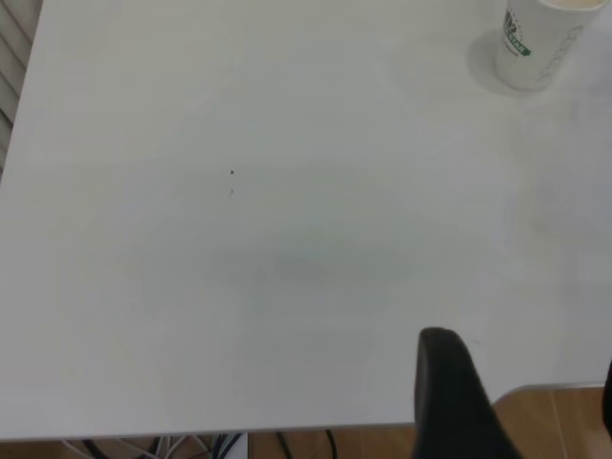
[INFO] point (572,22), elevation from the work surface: 10.7 cm
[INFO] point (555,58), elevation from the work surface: 5.5 cm
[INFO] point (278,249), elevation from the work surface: 0.0 cm
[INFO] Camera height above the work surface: 48.2 cm
